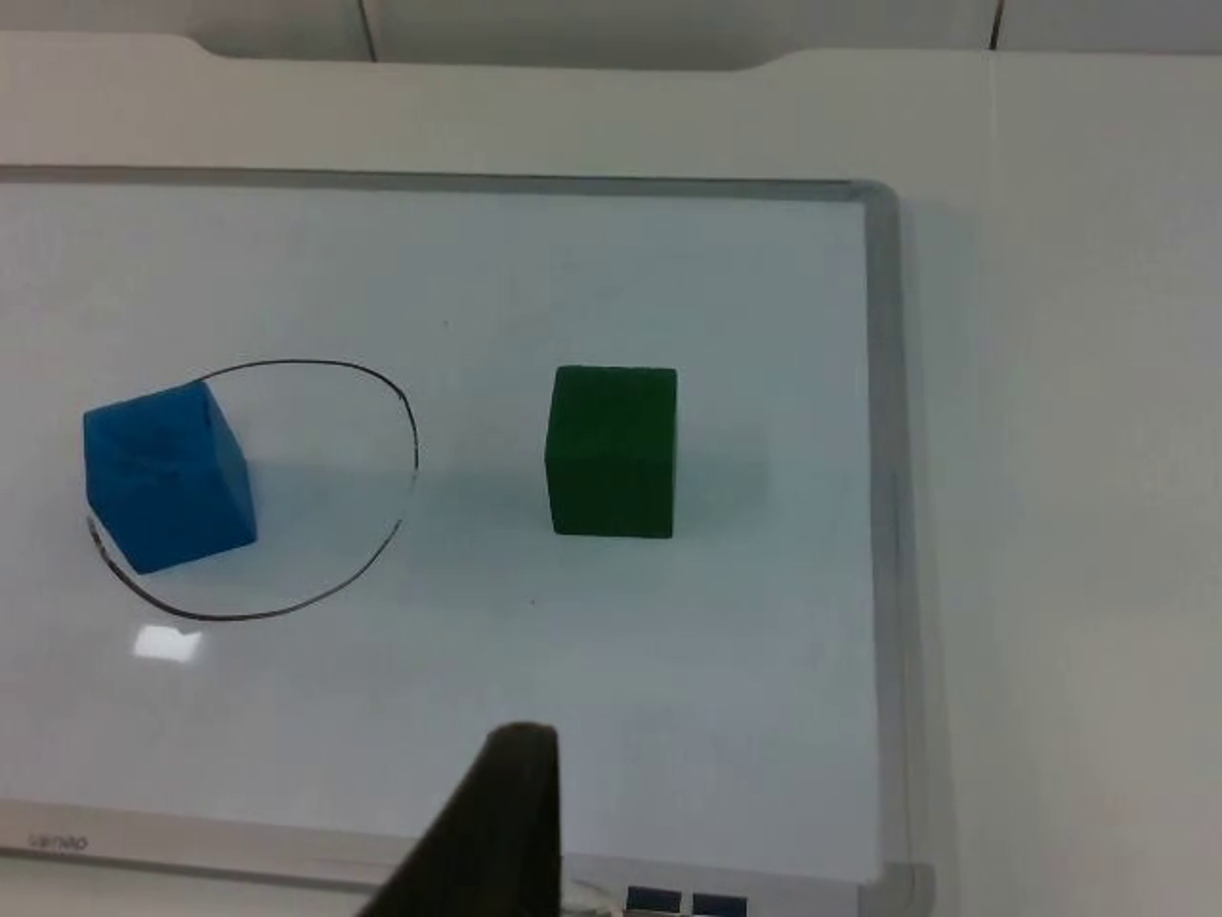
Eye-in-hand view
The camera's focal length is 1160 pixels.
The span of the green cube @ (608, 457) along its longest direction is 6.7 centimetres.
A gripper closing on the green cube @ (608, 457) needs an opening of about 4.8 centimetres.
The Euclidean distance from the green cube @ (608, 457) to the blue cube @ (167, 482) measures 16.5 centimetres.
